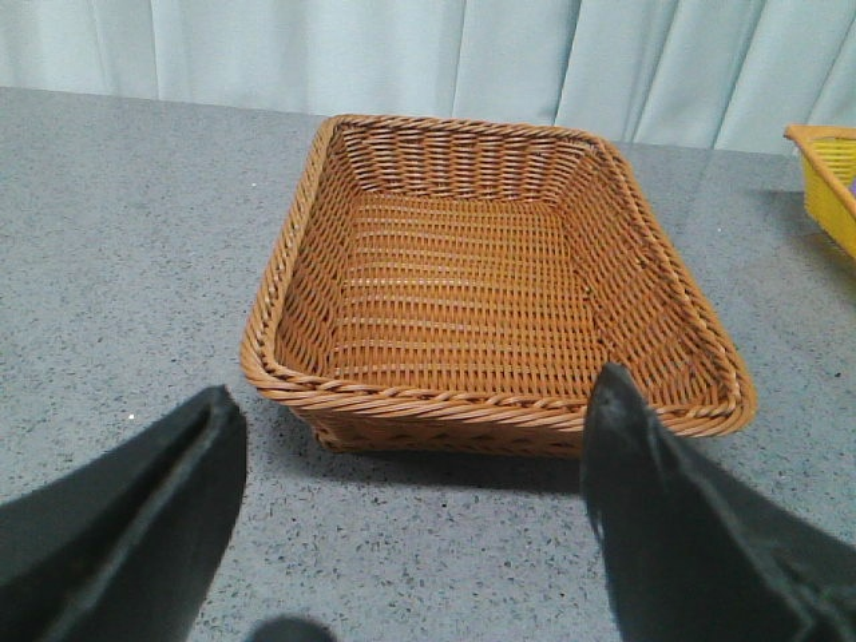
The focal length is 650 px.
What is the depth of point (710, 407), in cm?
30.1
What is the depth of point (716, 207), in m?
0.636
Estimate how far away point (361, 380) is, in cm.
37.4
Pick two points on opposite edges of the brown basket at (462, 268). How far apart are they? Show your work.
True size ≈ 24.5 cm
Edges: (263, 280), (700, 291)
Size in the image = sqrt((700 - 263)^2 + (291 - 280)^2) = 437 px
